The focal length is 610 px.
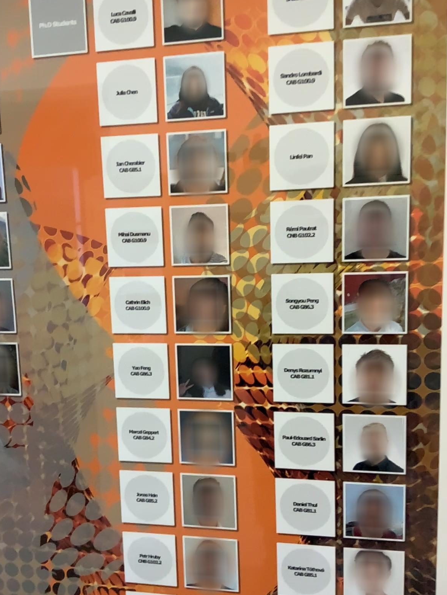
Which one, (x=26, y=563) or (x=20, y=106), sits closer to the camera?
(x=20, y=106)

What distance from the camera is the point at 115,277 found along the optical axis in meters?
0.79

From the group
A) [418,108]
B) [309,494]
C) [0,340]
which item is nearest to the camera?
[418,108]

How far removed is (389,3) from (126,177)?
14.3 inches

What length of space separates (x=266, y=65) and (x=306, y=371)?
1.22ft

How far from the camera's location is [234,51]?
0.73m

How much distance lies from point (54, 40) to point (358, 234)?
45cm

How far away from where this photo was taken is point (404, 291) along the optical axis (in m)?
0.73

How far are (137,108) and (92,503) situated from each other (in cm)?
53

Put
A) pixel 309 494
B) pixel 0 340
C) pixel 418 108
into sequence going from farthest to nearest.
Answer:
pixel 0 340
pixel 309 494
pixel 418 108

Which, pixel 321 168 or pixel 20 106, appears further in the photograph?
pixel 20 106

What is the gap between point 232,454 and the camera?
2.61ft

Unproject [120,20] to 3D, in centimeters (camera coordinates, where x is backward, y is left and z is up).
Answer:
(-75, 13, 34)

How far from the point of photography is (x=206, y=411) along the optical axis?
792mm

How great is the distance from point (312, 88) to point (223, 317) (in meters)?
0.29

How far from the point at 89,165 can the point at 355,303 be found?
376mm

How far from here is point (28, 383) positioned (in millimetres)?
834

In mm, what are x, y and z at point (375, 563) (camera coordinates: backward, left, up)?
(-779, -194, -340)

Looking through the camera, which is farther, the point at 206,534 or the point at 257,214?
the point at 206,534

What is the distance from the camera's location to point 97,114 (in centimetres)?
77

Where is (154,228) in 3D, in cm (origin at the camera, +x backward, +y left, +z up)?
(-78, 9, 9)

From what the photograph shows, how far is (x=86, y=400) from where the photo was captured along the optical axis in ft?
2.70

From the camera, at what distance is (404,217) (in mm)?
723
